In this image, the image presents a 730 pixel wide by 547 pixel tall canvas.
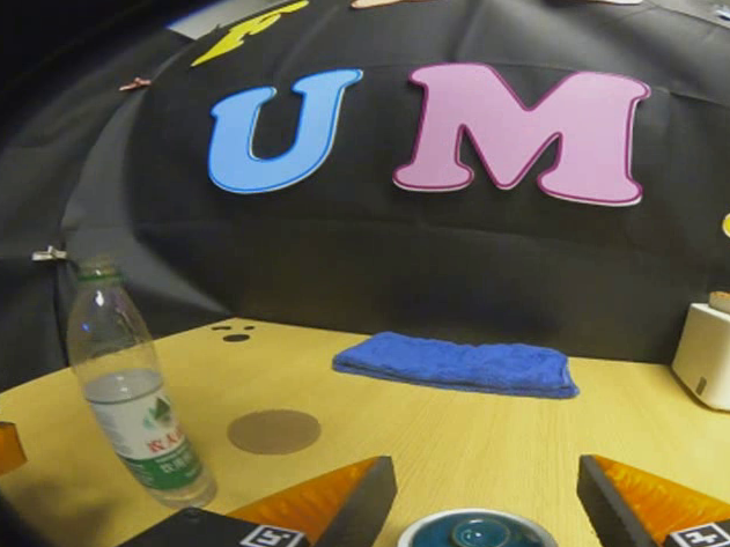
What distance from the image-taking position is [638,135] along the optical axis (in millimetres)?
432

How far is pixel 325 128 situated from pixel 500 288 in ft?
1.513

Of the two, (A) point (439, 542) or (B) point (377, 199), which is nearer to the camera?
(A) point (439, 542)

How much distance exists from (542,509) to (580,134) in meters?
0.573

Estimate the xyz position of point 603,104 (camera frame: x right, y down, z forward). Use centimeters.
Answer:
(34.0, -33.2, 44.8)

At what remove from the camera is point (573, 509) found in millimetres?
198

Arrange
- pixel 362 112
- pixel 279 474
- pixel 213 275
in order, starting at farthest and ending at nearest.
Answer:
1. pixel 213 275
2. pixel 362 112
3. pixel 279 474

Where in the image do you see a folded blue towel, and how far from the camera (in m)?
[455,364], 0.514 m

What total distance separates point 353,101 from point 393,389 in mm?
564

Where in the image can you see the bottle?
[132,390]

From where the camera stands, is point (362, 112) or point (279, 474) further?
point (362, 112)

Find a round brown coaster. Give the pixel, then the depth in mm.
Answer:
[273,431], 367 mm

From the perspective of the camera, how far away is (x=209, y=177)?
0.780m

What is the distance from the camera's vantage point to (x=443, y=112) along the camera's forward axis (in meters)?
0.562

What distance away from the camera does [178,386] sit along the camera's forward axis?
491 millimetres

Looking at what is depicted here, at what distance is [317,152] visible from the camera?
25.90 inches

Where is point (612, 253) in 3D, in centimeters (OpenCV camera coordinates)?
(38.5, -4.9, 49.2)

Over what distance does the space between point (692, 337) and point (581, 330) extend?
7.96 inches

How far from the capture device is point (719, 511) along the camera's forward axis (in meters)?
0.044

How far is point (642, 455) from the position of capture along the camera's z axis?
25.1 cm
